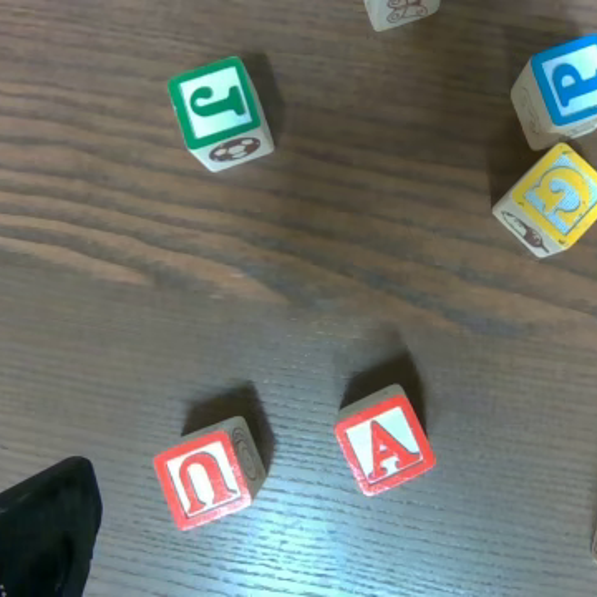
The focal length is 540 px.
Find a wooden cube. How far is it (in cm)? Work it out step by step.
Location: (211, 470)
Edges: (163, 493), (258, 454)
Size in pixels = √((258 − 163)² + (493 − 454)²) = 103 px
Real size ≈ 3.9 cm
Distance = focal length × real size ÷ size in pixels = 540 × 3.9 ÷ 103 = 20.4 cm
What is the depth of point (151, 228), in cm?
23.5
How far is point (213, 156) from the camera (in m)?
0.22
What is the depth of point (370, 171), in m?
0.23
